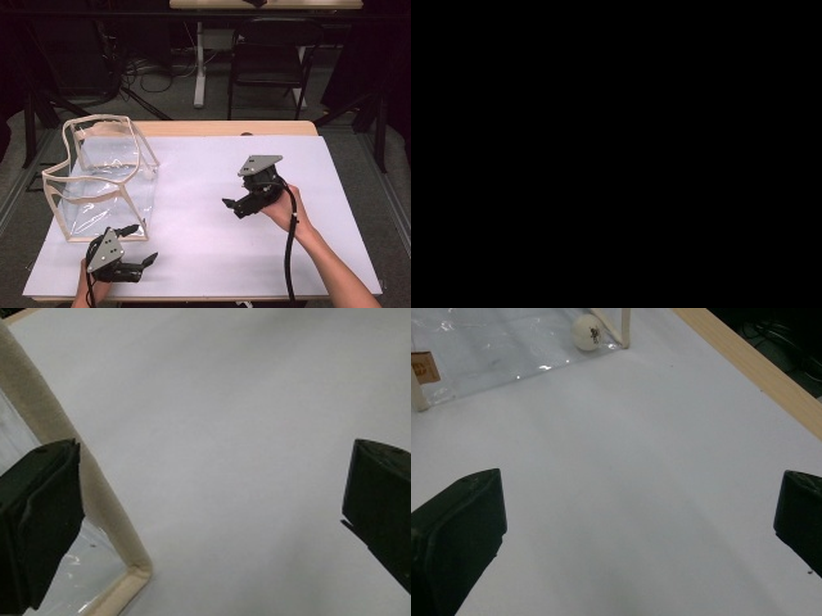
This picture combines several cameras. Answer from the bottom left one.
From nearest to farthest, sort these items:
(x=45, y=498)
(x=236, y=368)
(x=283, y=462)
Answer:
1. (x=45, y=498)
2. (x=283, y=462)
3. (x=236, y=368)

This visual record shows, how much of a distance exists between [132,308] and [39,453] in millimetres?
350

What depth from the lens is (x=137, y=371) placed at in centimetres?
28.3

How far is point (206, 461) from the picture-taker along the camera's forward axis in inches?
7.90

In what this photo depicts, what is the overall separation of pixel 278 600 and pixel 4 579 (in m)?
0.105

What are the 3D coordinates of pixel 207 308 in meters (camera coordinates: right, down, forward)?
(0.002, -0.160, 0.362)

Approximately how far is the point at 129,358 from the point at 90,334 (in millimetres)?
80

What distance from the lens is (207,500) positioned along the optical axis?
0.590ft

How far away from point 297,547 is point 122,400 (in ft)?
0.544

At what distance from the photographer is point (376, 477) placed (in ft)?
0.287

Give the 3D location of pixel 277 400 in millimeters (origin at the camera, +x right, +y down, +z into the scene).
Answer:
(47, -41, 235)

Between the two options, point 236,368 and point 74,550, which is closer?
point 74,550

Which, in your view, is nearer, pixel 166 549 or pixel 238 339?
pixel 166 549

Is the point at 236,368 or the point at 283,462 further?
the point at 236,368

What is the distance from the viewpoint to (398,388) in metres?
0.230

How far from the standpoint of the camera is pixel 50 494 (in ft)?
0.248

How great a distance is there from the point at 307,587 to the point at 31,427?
0.118 meters

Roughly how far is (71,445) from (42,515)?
22 millimetres

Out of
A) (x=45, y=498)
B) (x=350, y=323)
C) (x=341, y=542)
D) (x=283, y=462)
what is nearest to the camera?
(x=45, y=498)

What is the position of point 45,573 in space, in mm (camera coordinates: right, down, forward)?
(-35, 25, 75)

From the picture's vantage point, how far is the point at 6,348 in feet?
0.274

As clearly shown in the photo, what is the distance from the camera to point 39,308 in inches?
17.08

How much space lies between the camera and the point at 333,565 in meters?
0.148
